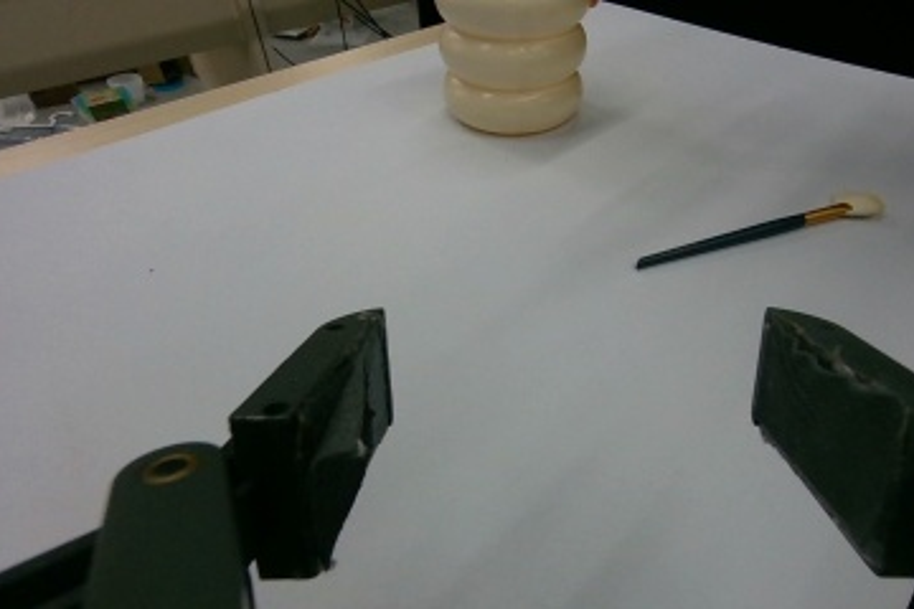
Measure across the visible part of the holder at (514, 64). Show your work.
Physical size ≈ 9.2 cm
Edge pixels: (445, 68), (580, 68)
Apparent size = 580 - 445 = 135 px
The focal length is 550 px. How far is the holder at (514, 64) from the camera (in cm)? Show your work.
Distance = focal length × physical size / apparent size = 550 × 9.2 / 135 = 37.5 cm
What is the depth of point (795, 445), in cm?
8.9
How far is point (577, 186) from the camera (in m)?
0.350
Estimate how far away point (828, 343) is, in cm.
8.4
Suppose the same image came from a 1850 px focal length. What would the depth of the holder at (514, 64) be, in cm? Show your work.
Distance = focal length × physical size / apparent size = 1850 × 9.2 / 135 = 126.1 cm
